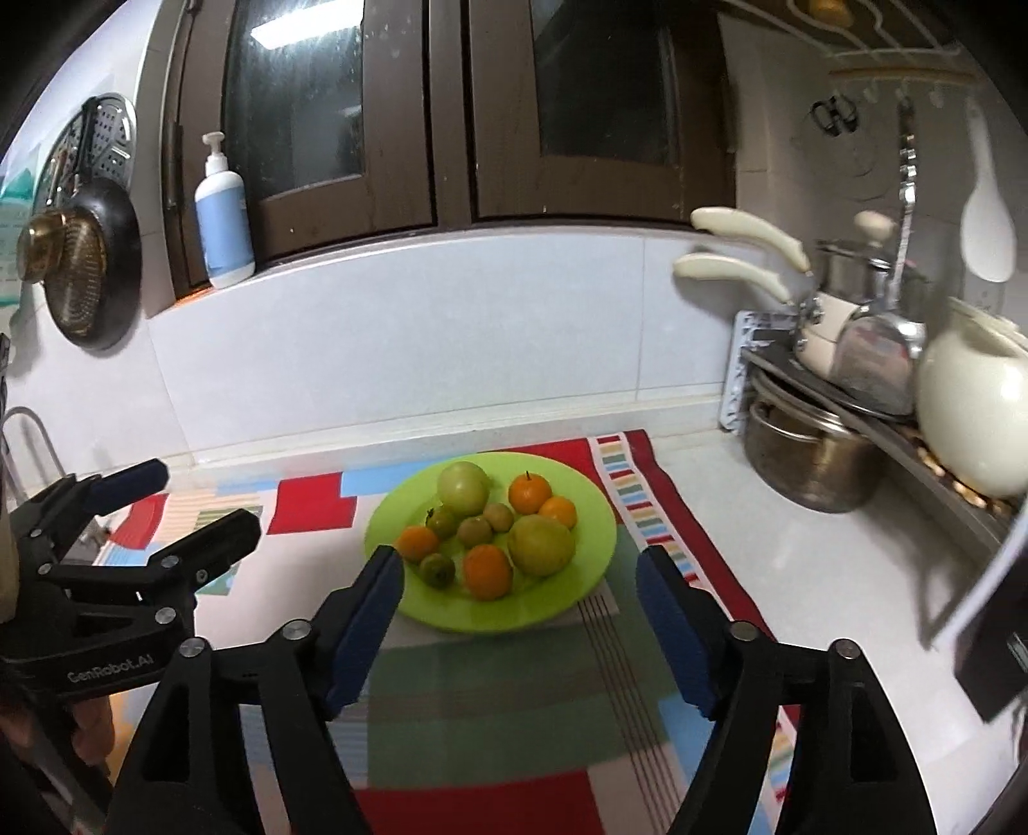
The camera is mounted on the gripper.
### Do you know how wide the orange at (487, 569) is?
The real width of the orange at (487, 569) is roughly 4 centimeters.

### Compute the norm of the vector from the orange at (487, 569) to the soap bottle at (226, 245).
The orange at (487, 569) and the soap bottle at (226, 245) are 42 centimeters apart.

